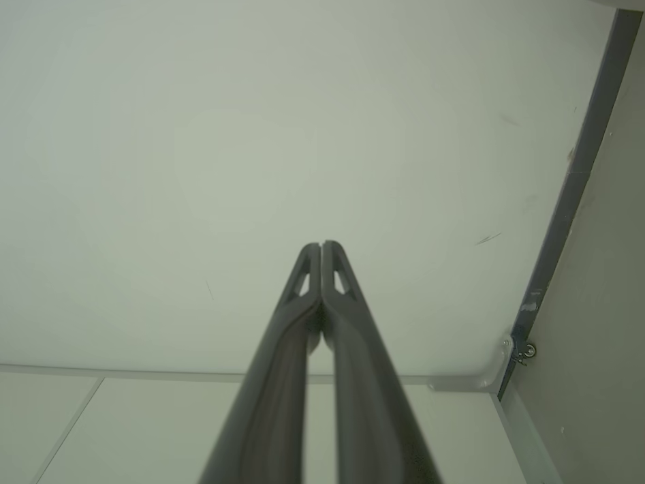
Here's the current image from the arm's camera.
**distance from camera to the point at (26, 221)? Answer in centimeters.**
Looks like 75.9 cm.

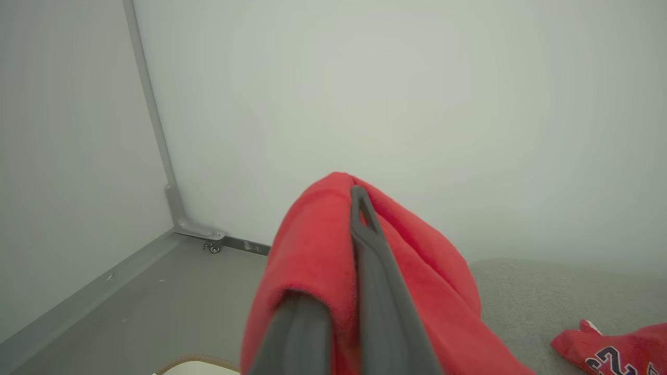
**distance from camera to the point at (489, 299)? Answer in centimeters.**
Looks like 37.5 cm.

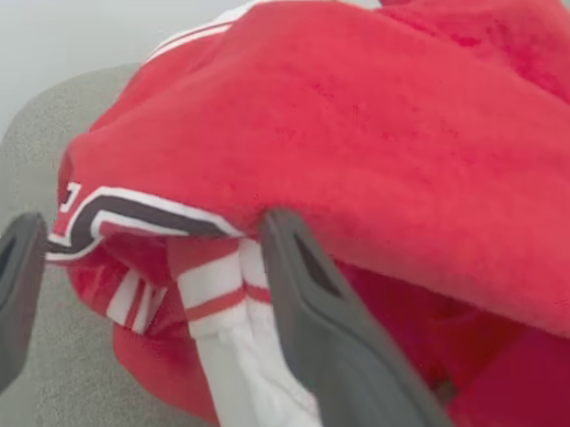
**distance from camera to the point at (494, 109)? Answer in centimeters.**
Looks like 13.6 cm.

